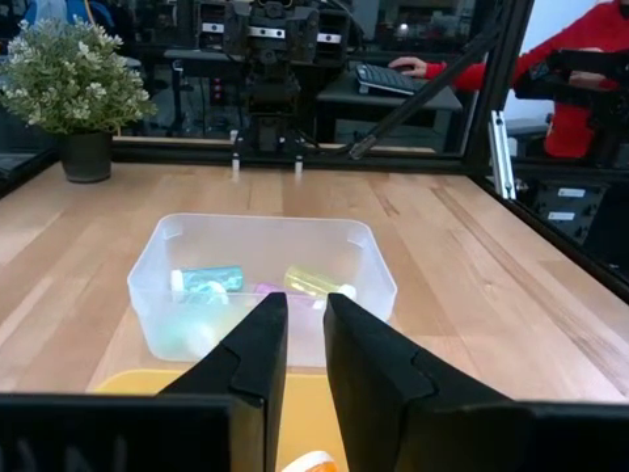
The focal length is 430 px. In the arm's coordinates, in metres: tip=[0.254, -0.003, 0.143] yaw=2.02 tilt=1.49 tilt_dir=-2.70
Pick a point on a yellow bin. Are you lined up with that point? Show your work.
Yellow bin: at (308, 434)
Where the gripper would land if lowered vertically: below the image
Error right in the image: about 0.025 m
Error up in the image: about 0.098 m
Image right, in the arm's axes = (cos(yaw), sin(yaw)) = (cos(2.02), sin(2.02)) = (-0.434, 0.901)
Image up, in the arm's axes = (-sin(yaw), cos(yaw)) = (-0.901, -0.434)
Move = error right * image right + error up * image up = 0.025 * (-0.434, 0.901) + 0.098 * (-0.901, -0.434) = (-0.099, -0.020) m
New position = tip + move = (0.254, -0.003) + (-0.099, -0.020) = (0.155, -0.023) m
Length of the move = sqrt((-0.099)^2 + (-0.020)^2) = 0.101 m
Lined up (within 0.02 m)? 0.101 >= 0.02, so no
